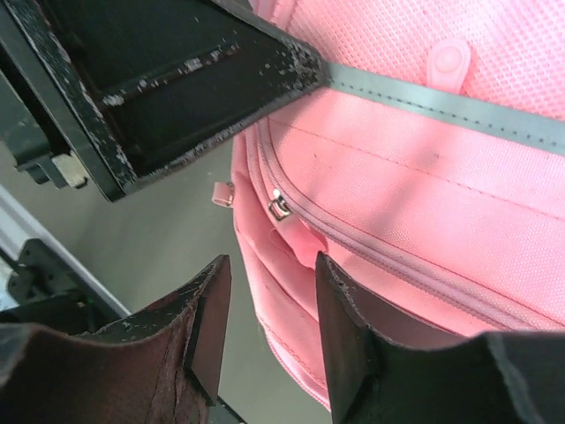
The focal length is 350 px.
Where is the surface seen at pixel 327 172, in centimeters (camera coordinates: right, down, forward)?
(1.8, -1.7, 14.0)

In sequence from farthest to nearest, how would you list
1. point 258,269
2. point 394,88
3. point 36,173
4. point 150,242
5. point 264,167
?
point 150,242, point 258,269, point 264,167, point 394,88, point 36,173

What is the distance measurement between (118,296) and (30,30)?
0.941ft

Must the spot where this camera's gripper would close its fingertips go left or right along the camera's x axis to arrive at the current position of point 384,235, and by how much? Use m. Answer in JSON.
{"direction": "right", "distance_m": 0.043}

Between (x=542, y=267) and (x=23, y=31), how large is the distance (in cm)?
15.8

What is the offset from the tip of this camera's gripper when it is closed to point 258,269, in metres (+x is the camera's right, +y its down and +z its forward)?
(-0.009, 0.008, 0.028)

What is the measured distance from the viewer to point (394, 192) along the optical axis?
13.0 cm

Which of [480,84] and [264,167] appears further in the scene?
[264,167]

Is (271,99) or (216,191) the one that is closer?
(271,99)

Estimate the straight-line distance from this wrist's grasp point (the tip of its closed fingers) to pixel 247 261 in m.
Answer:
0.033

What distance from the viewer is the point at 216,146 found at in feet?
0.369

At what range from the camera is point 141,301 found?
1.023 ft

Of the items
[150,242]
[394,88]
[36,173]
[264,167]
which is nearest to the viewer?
[36,173]

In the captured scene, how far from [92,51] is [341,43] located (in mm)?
88

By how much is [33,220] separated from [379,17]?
1.258ft

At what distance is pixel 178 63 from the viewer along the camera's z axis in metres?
0.102

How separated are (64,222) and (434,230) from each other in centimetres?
35.0

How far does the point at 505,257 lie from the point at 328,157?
7.2cm

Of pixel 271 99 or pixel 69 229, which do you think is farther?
pixel 69 229

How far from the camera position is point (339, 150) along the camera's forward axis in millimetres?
137

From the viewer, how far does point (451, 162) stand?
0.120m

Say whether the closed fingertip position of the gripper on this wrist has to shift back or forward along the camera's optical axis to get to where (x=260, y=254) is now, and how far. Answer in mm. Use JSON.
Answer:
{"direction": "forward", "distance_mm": 23}

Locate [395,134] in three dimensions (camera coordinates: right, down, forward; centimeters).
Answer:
(4.2, -3.0, 12.7)

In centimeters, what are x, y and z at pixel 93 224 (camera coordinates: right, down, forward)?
(-18.2, 0.9, 33.0)

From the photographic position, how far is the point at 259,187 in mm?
160

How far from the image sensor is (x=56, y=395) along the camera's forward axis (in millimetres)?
36

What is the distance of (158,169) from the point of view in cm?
10.2
